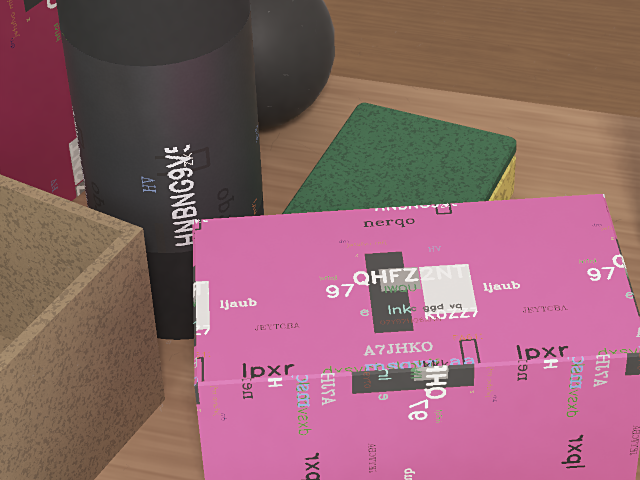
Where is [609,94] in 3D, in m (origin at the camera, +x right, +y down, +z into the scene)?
(0.327, -0.164, 1.936)

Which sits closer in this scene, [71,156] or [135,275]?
[135,275]

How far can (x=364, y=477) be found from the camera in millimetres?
504

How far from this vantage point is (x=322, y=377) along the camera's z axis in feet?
1.559

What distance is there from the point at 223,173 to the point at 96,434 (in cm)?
9.2

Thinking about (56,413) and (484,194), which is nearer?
(56,413)

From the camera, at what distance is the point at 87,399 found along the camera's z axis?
1.720 ft

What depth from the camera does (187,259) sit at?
568 millimetres

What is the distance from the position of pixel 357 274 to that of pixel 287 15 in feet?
0.535

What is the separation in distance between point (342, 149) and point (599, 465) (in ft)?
0.566

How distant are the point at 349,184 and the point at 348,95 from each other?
9.3 cm

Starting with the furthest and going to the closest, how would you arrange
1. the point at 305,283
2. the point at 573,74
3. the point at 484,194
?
the point at 573,74, the point at 484,194, the point at 305,283

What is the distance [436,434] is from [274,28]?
201mm

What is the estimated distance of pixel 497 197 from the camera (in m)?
0.621

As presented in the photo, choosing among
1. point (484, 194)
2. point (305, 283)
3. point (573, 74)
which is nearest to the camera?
point (305, 283)

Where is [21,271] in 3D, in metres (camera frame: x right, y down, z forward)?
(-0.098, 0.010, 0.561)

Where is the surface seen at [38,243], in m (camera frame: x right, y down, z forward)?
(-0.090, 0.001, 0.547)

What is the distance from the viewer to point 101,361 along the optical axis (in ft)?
1.721

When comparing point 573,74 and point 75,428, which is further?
point 573,74

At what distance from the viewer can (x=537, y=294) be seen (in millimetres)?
497

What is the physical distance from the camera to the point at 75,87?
538mm

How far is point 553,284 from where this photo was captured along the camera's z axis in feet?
1.640

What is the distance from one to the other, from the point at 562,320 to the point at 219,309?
0.099 meters
